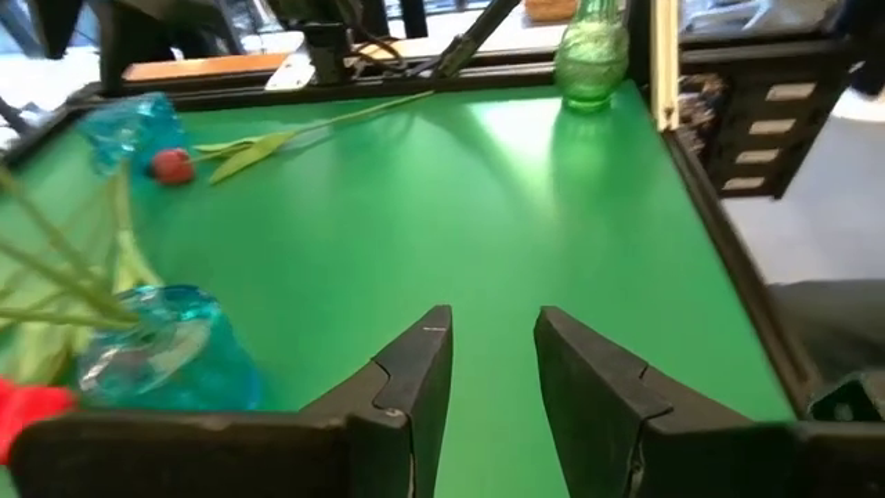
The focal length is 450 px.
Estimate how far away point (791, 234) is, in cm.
142.7
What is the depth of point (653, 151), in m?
0.429
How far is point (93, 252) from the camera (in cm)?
41.6
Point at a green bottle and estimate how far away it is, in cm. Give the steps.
Position in the image: (592, 56)
Edges: (555, 56), (628, 56)
Size in pixels = 628 - 555 = 73 px
Physical size ≈ 7.4 cm
Depth = focal length · physical size / size in pixels = 450 · 7.4 / 73 = 45.6 cm
